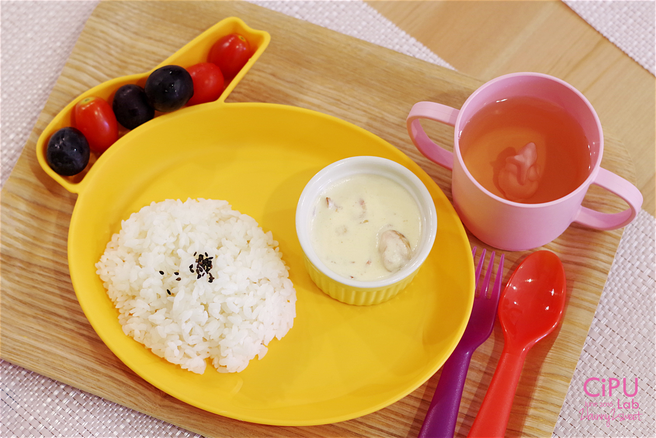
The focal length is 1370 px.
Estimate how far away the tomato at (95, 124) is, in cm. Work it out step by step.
Edge pixels: (81, 99), (111, 144)
True size ≈ 3.1 cm
Size in the image = sqrt((111 - 81)^2 + (144 - 99)^2) = 54 px
Depth = focal length * true size / size in the image = 1370 * 3.1 / 54 = 78.6 cm
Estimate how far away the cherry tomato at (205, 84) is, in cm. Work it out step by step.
Edge pixels: (205, 62), (205, 103)
True size ≈ 2.4 cm
Size in the image = 103 - 62 = 41 px
Depth = focal length * true size / size in the image = 1370 * 2.4 / 41 = 80.2 cm
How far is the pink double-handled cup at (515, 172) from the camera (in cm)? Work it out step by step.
Edge pixels: (514, 72), (602, 229)
True size ≈ 9.8 cm
Size in the image = sqrt((602 - 514)^2 + (229 - 72)^2) = 180 px
Depth = focal length * true size / size in the image = 1370 * 9.8 / 180 = 74.6 cm
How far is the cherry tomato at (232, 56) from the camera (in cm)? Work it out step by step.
Edge pixels: (245, 39), (218, 66)
True size ≈ 2.3 cm
Size in the image = sqrt((245 - 218)^2 + (66 - 39)^2) = 38 px
Depth = focal length * true size / size in the image = 1370 * 2.3 / 38 = 82.9 cm
